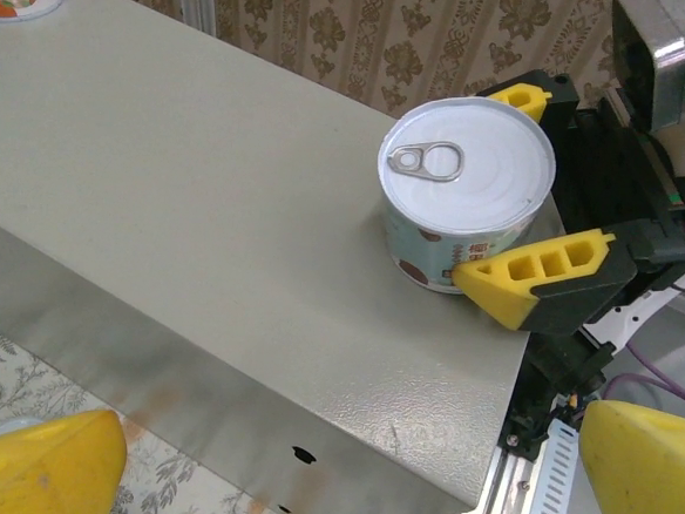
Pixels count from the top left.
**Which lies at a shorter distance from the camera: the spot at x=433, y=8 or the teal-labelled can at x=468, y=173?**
the teal-labelled can at x=468, y=173

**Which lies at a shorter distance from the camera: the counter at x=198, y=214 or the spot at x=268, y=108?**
the counter at x=198, y=214

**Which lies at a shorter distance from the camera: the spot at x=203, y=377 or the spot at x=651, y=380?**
the spot at x=203, y=377

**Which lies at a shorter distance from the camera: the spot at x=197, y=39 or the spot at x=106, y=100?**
the spot at x=106, y=100

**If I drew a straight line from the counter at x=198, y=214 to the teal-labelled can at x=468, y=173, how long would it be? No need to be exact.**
142 mm

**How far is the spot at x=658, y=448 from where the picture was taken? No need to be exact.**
71 mm

